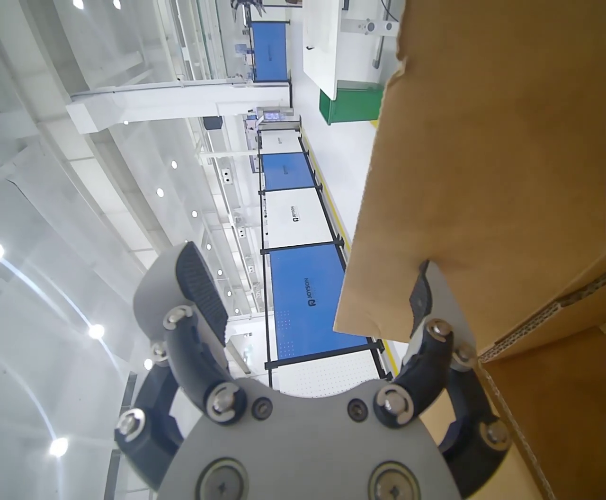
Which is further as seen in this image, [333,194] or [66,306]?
[66,306]

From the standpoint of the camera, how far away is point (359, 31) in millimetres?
1036

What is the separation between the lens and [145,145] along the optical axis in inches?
246.25

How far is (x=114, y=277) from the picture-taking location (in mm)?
6866

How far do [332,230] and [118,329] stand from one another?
7.889 metres

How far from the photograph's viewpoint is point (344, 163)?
2.742 m

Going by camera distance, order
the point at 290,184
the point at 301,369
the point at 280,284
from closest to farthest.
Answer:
the point at 301,369 < the point at 280,284 < the point at 290,184

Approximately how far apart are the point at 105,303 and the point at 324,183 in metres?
7.520

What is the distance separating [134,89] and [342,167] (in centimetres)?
565.9

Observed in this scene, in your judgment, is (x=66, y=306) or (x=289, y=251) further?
(x=66, y=306)

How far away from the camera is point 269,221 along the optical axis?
3.367m

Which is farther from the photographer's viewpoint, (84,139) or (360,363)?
(84,139)

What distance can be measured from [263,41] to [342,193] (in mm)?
5221

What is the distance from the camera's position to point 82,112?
179.18 inches

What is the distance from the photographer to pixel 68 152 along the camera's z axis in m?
5.111

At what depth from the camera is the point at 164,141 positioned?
6464 millimetres

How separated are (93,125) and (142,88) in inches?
54.84

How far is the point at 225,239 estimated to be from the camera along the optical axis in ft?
25.589

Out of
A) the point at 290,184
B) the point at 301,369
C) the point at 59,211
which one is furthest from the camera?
the point at 59,211

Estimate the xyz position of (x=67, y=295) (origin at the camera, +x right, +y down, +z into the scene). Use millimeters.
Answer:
(-6091, 1136, 5335)

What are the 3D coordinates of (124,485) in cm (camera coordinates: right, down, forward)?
(-465.0, 590.3, 499.5)

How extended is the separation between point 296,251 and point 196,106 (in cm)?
510.1

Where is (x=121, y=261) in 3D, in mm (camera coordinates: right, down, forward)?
(-6080, 368, 7088)
